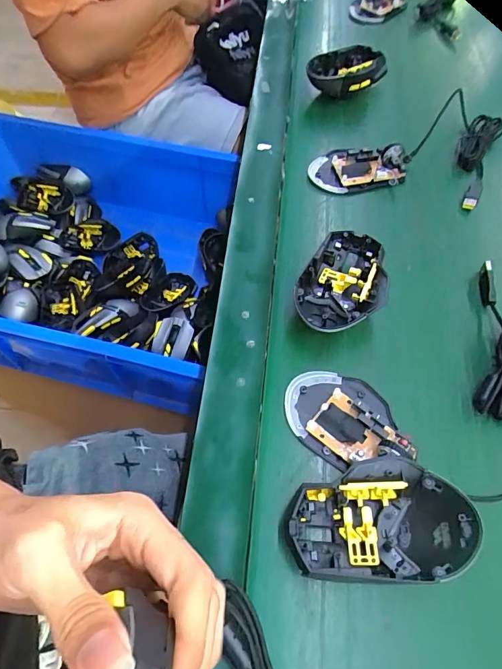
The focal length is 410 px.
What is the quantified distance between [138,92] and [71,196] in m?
0.252

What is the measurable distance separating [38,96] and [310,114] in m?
1.677

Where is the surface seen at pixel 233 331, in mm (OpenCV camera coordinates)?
(-16, -3, 372)

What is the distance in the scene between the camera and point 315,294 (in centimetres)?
37.7

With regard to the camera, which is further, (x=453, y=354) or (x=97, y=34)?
(x=97, y=34)

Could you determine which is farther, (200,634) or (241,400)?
(241,400)

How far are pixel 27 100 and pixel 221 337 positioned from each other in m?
1.960

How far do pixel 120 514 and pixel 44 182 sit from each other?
876 millimetres

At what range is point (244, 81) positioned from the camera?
32.03 inches

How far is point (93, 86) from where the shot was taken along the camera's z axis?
0.770 meters

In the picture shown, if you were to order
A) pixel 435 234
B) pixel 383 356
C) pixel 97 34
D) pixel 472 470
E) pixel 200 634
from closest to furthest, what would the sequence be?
1. pixel 200 634
2. pixel 472 470
3. pixel 383 356
4. pixel 435 234
5. pixel 97 34

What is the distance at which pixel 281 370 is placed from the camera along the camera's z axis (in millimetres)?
352

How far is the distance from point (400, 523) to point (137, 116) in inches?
33.74

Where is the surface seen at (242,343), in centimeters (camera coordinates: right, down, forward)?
(-0.8, 0.9, 36.4)

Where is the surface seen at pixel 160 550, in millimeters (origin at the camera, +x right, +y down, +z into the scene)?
(-39, 93, 171)

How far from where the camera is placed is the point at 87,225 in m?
0.838

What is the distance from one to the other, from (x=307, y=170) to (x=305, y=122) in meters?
0.101

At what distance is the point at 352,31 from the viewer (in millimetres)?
652

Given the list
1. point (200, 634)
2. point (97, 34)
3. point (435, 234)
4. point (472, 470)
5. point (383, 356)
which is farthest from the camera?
point (97, 34)

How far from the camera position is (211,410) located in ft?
1.111

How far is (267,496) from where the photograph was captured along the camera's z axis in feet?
1.002

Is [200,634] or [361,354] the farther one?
[361,354]

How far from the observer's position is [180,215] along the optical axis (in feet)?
2.863
